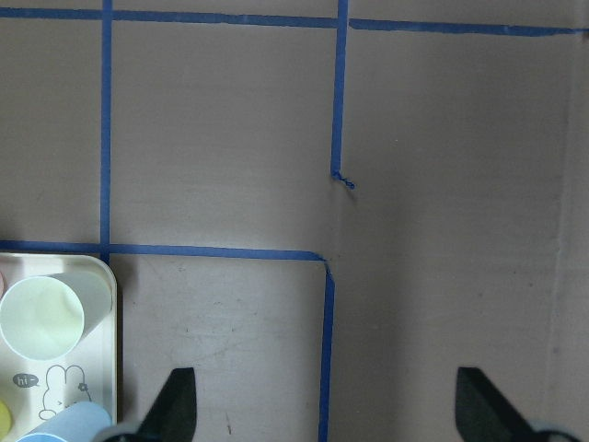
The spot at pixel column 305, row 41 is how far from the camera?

434 millimetres

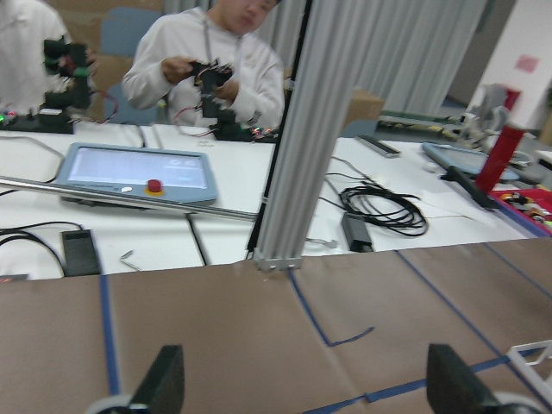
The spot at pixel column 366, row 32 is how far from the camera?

424 millimetres

